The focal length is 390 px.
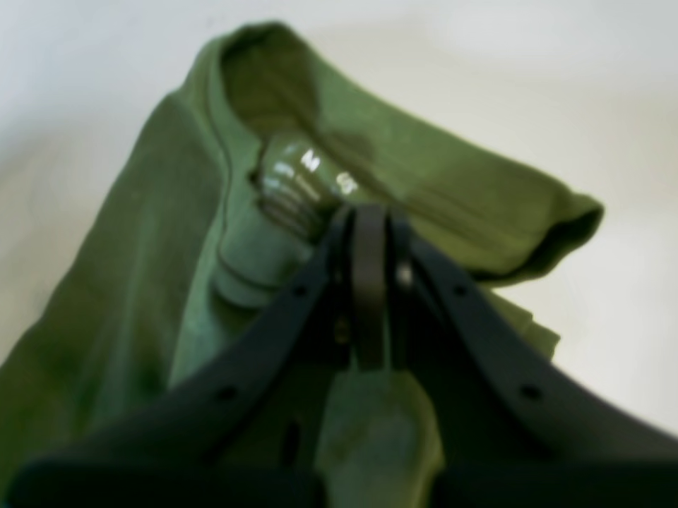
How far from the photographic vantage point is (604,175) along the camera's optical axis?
175 mm

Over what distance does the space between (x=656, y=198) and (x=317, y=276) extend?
17.8 cm

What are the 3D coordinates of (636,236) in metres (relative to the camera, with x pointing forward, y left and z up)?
(0.167, -0.140, 0.008)

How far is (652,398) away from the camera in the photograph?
0.155 m

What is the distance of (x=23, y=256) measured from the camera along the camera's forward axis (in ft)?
0.797

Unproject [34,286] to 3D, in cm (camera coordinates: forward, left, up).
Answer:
(23.8, 17.1, -1.9)

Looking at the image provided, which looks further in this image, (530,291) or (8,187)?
(8,187)

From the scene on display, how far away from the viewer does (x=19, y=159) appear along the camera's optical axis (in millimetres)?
256

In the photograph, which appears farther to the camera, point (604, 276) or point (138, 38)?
point (138, 38)

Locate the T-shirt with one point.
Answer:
(140, 282)

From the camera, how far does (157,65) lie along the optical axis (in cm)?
24.6

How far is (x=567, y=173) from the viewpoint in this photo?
180 millimetres

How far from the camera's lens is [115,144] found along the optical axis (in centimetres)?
24.2

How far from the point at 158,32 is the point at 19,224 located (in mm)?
142

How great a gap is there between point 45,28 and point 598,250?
0.358 meters

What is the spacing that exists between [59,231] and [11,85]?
11.0cm

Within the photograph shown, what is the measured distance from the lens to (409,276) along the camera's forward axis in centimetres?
9.0

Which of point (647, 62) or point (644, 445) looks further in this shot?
point (647, 62)
